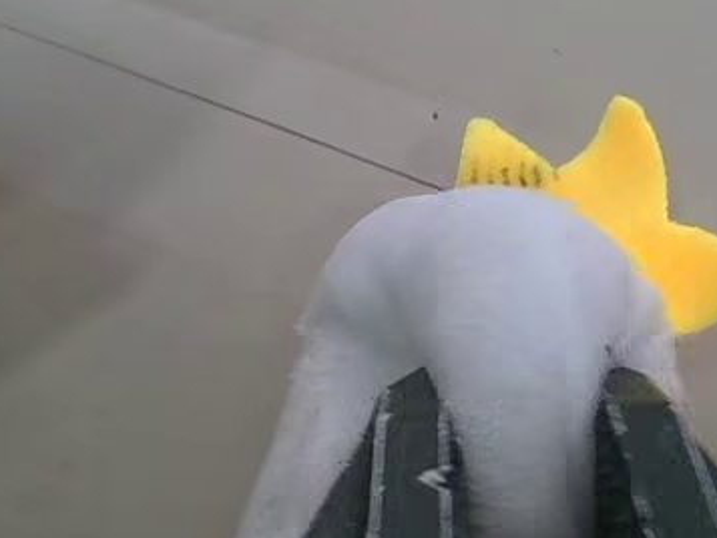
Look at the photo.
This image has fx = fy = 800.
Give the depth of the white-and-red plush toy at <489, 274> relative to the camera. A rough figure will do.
about 84 mm
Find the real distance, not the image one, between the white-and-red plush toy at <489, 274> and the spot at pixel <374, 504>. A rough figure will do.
about 29 mm
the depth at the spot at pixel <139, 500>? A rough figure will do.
about 121 mm
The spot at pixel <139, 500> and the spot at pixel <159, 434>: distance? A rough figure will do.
about 11 mm
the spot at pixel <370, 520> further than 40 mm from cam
yes
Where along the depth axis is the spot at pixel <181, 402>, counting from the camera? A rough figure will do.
about 132 mm
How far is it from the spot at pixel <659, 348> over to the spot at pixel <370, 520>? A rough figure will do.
about 48 mm
